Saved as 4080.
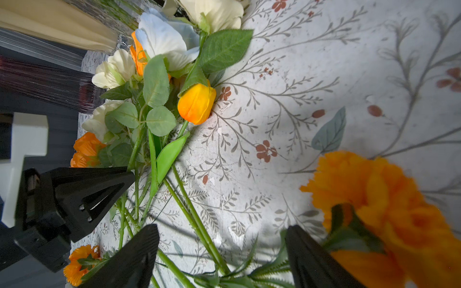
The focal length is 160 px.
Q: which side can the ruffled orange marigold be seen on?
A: left
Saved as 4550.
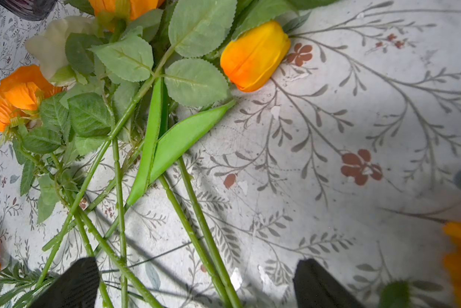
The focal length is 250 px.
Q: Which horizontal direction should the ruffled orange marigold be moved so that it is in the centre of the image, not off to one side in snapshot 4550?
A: right
